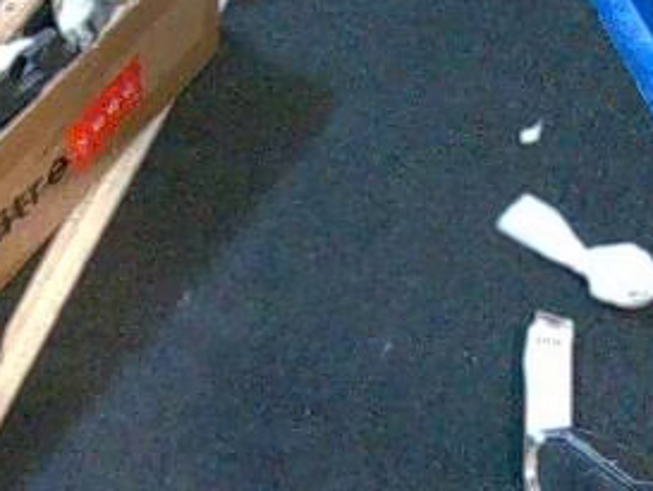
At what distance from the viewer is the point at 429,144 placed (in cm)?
91.3

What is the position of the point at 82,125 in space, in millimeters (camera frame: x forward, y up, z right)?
(758, 95, -192)

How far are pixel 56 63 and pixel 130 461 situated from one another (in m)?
0.329

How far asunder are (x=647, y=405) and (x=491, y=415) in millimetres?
126

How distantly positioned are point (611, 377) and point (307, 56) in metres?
0.398

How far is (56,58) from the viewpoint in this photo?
0.796 meters

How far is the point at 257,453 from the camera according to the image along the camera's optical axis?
76.0 cm

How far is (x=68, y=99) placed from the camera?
28.17 inches

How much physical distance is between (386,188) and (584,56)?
0.243m

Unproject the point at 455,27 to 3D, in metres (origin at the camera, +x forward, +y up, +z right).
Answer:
(0.979, 0.207, 0.119)

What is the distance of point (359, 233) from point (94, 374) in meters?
0.260

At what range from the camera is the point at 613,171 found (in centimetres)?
91.9

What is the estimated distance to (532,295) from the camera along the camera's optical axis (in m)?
0.850

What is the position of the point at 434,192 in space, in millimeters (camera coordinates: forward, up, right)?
(889, 46, 92)

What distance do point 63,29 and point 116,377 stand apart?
0.297 m

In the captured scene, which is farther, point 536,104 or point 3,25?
point 536,104

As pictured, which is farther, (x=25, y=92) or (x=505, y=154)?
(x=505, y=154)

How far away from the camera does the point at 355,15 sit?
3.195ft

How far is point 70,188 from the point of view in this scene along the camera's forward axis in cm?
80.3

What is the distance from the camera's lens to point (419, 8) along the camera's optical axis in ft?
3.234
